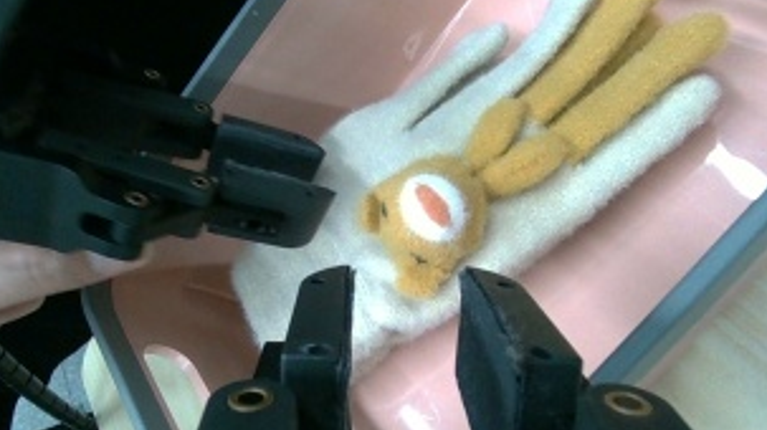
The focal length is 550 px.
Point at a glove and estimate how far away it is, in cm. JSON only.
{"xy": [464, 175], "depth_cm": 18.7}
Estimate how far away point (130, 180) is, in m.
0.156
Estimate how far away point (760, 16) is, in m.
0.191
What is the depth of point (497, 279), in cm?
10.4
